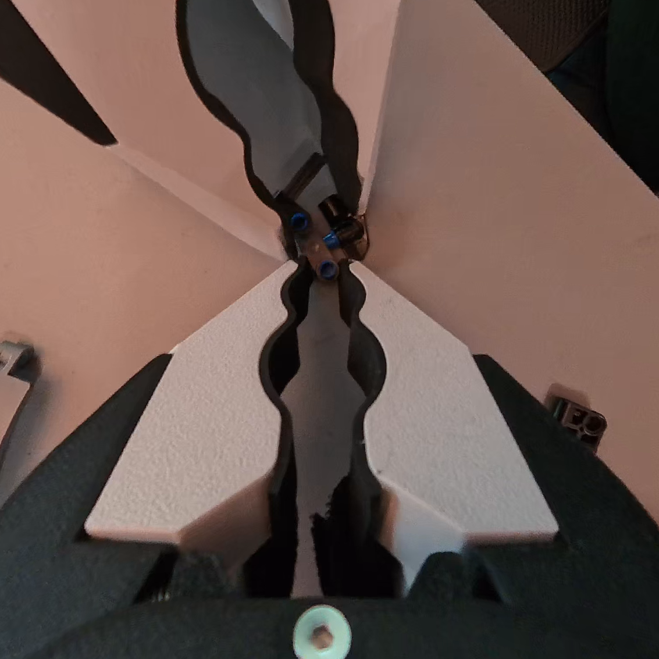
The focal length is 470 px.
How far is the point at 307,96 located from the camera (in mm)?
151

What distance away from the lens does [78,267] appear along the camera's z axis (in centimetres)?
15.4

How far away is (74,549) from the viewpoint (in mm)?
62

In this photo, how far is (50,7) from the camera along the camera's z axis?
0.07 m

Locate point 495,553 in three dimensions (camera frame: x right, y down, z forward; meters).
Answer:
(0.022, 0.029, 0.062)

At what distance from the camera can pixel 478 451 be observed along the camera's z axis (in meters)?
0.07

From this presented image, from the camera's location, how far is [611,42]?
0.860 ft

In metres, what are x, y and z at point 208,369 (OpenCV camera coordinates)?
(-0.024, 0.007, 0.091)

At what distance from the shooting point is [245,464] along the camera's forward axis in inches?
2.88

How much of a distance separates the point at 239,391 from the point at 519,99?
0.14 metres

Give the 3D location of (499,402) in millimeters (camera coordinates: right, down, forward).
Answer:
(30, 13, 84)

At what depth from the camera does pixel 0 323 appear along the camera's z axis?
0.15 m

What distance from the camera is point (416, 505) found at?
0.221 ft

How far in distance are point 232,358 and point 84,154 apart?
105 millimetres

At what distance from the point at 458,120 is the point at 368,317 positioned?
0.289ft
